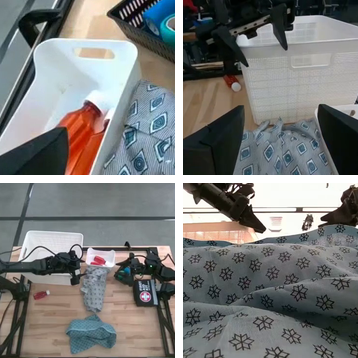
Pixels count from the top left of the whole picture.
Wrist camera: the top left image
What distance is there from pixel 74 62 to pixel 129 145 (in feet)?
0.509

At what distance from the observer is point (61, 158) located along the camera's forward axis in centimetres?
10.0

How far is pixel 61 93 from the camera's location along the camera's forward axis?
408mm

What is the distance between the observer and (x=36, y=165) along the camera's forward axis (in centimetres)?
8.3

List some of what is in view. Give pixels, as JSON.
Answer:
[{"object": "small black mesh basket", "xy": [136, 11]}]

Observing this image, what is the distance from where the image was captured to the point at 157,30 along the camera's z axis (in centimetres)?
40.1

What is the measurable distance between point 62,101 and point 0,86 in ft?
5.201

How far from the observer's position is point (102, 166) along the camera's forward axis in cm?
26.0

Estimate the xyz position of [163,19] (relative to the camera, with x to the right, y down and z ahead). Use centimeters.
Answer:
(10.2, -9.2, 39.4)

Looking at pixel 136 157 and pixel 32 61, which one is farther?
pixel 32 61

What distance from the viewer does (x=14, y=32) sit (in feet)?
7.296

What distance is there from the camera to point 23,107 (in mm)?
368

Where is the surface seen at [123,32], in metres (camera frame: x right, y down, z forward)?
(0.053, -0.081, 0.438)

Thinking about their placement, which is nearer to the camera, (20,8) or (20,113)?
(20,113)

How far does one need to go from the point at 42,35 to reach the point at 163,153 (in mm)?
330

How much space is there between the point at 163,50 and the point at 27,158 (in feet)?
1.073

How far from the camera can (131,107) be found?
292 mm

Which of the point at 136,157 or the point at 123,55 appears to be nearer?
the point at 136,157
